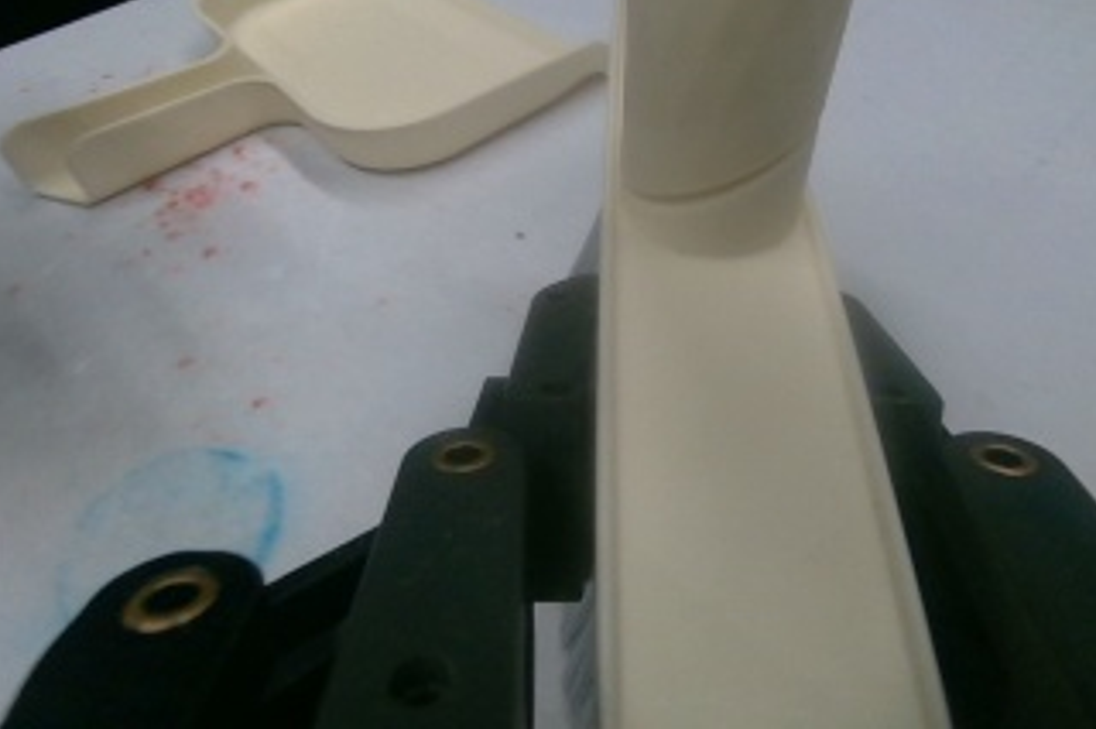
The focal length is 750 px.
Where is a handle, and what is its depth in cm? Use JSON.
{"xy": [83, 152], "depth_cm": 24.0}
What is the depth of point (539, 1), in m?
0.33
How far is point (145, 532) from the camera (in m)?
0.17
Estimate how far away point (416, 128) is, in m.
0.24
